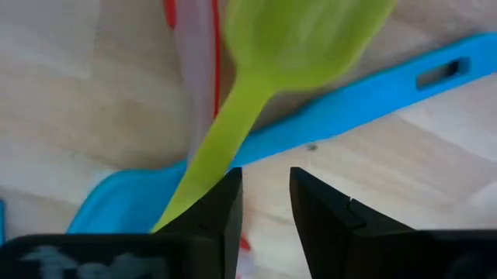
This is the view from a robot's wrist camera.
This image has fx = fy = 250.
- Report the yellow-green brush handle near (x=248, y=116)'s offset above or below the gripper's aim line in the gripper's frame. Round it.
- 3 centimetres up
- Q: in the gripper's own frame, how should the end effector translate to align with the blue brush near (x=365, y=85)? Round it.
- 4 centimetres to the right and 4 centimetres up
- Estimate the distance from the camera to the blue brush near (x=365, y=85). Round it.
- 10 centimetres
- The yellow-green brush handle near (x=248, y=116) is on the left or the right of the end effector?
- left
